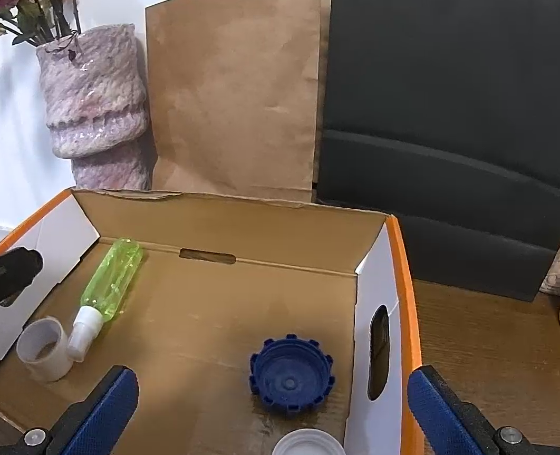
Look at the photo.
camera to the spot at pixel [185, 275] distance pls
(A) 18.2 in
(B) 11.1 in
(B)
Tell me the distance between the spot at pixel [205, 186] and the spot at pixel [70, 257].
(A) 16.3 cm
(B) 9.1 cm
(A)
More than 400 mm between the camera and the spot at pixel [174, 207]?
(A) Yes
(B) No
(B)
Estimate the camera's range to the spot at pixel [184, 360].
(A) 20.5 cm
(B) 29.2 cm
(A)
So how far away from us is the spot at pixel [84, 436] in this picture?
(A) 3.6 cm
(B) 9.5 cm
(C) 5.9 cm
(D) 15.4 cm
(C)
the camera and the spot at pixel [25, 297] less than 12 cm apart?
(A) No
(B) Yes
(A)
